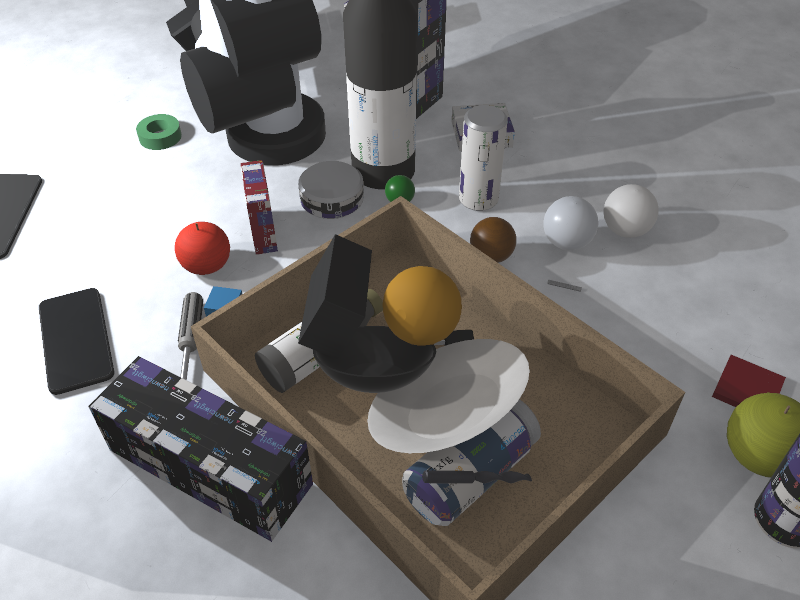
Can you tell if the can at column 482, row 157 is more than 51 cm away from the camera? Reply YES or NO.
YES
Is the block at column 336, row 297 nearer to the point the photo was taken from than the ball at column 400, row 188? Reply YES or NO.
YES
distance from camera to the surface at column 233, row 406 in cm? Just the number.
77.9
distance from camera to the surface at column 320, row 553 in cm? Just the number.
76.3
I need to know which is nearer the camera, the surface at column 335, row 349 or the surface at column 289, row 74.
surface at column 335, row 349
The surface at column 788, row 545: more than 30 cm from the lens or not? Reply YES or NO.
YES
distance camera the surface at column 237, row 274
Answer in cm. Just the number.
100.6
